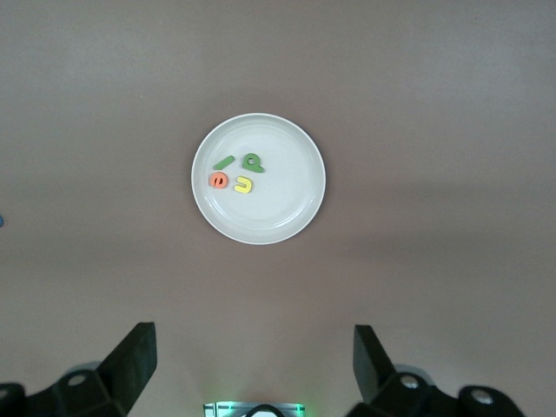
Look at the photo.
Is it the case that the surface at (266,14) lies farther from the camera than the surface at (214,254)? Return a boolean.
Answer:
False
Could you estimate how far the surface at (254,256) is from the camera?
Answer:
0.556 m.
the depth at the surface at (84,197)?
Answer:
0.529 m.
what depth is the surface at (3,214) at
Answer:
0.538 m.
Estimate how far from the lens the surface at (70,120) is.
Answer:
0.495 m.
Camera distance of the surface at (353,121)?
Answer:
0.493 m.
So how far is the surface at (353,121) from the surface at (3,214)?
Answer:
0.573 m.
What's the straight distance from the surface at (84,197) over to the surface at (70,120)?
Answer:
0.119 m.
